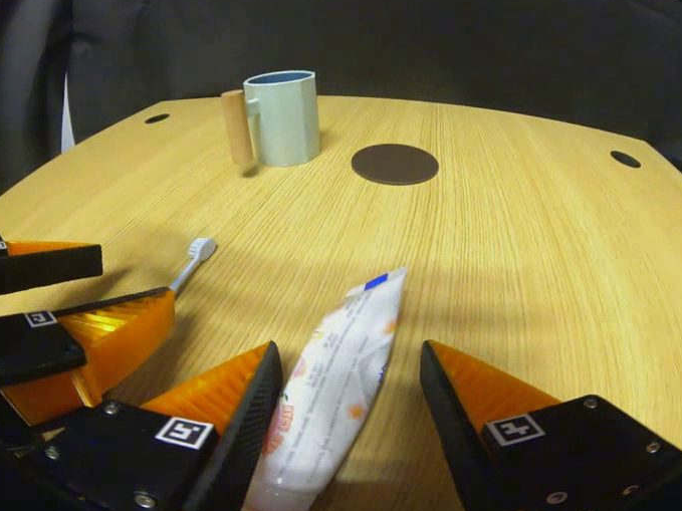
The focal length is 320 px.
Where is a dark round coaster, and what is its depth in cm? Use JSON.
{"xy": [389, 164], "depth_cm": 32.0}
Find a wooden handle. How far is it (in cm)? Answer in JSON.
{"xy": [233, 98], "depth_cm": 25.6}
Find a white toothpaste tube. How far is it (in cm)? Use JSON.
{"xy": [330, 390], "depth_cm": 11.6}
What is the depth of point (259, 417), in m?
0.09
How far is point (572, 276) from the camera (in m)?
0.18
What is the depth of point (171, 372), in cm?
13.7
